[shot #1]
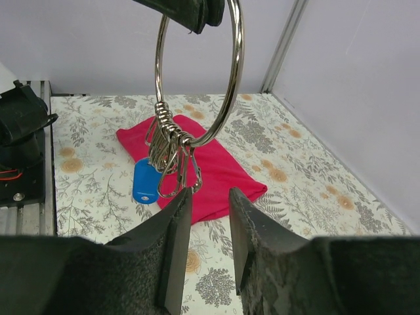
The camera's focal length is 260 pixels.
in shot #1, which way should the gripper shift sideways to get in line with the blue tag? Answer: left
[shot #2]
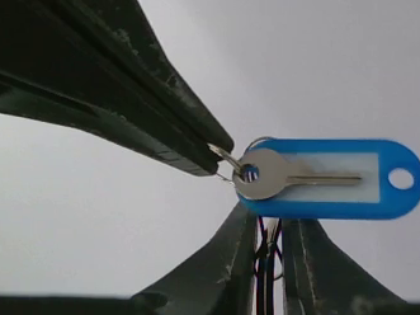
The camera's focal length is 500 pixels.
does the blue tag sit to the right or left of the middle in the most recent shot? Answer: right
